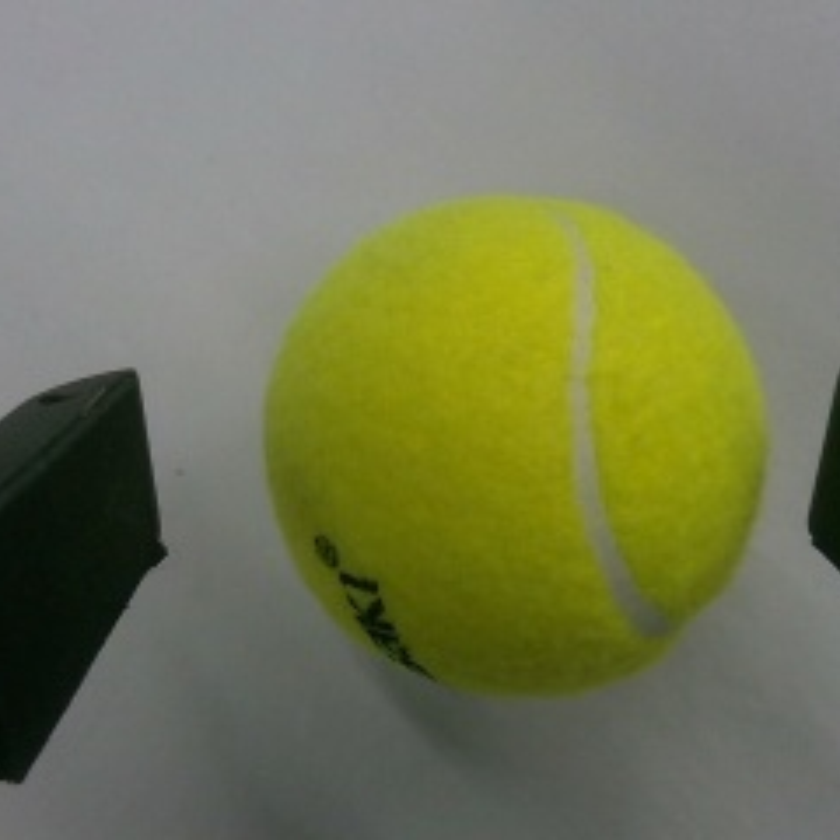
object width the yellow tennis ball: 5.9cm
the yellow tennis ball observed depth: 7.7cm
